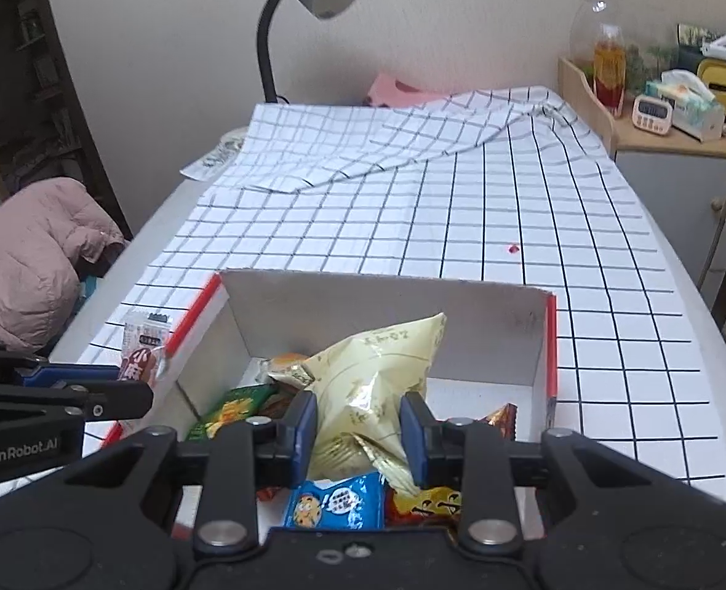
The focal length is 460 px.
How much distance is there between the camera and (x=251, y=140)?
2.817ft

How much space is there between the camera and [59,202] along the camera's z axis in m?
0.955

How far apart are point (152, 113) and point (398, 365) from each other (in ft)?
3.915

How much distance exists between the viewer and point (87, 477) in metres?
0.070

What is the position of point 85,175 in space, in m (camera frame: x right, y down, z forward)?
(-1.894, -0.817, 2.641)

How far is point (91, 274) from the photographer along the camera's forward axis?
3.405ft

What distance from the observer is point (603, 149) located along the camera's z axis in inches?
27.08

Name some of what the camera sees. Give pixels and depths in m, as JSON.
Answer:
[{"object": "pale yellow snack bag", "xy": [376, 379], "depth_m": 0.138}, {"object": "pink coat", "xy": [18, 256], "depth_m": 0.844}, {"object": "blue pack", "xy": [335, 502], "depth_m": 0.278}]

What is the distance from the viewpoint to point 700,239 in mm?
756

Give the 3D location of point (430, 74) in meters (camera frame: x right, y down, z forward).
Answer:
(0.154, -0.501, 0.953)

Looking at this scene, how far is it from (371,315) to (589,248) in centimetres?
31.2

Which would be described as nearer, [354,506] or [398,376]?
[398,376]

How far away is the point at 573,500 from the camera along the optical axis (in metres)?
0.063

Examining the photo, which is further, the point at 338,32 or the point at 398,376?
the point at 338,32

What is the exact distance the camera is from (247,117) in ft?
3.448

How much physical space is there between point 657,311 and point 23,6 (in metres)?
3.507

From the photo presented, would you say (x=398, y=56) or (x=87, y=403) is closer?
(x=87, y=403)

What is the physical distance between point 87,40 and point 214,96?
0.423 m
